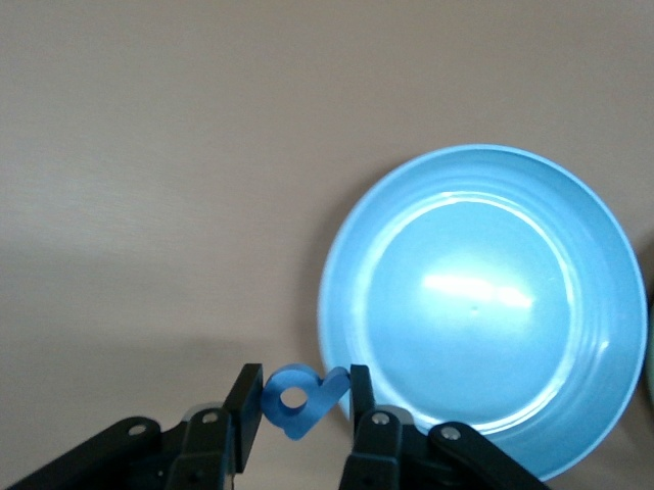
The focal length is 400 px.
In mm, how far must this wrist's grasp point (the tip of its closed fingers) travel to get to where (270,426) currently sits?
83

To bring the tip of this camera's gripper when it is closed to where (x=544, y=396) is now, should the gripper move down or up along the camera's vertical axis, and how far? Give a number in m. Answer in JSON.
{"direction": "down", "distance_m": 0.030}

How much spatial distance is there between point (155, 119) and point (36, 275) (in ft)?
0.367

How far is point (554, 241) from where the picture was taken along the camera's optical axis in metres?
0.254

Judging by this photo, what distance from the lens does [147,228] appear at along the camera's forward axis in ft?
0.758

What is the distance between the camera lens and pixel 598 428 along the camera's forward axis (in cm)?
23.1

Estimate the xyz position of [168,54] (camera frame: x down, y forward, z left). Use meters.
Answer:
(-0.119, 0.240, 0.099)

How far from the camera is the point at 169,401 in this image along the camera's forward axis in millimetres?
226

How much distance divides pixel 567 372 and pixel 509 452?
0.063 meters

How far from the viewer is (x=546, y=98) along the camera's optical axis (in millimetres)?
268

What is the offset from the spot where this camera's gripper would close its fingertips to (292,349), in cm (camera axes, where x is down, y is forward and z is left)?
(-0.2, 7.2, 1.2)

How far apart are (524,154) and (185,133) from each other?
20.3 cm

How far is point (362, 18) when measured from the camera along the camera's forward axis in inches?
10.10

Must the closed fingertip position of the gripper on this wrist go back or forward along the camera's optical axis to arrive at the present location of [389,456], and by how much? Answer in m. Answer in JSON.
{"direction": "back", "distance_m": 0.070}

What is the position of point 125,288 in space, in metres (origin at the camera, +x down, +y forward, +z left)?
(0.023, 0.227, 0.118)

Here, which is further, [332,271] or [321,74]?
[321,74]

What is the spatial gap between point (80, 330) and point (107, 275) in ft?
0.112

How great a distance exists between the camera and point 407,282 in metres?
0.242

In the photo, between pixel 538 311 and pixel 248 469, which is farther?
pixel 538 311

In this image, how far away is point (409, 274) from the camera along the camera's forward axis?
24.3 centimetres

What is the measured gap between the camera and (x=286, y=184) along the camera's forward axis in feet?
0.796

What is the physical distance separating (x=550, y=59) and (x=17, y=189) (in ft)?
1.139

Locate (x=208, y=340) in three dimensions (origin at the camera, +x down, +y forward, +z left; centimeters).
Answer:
(5.3, 23.1, 7.1)

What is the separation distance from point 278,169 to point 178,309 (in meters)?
0.102
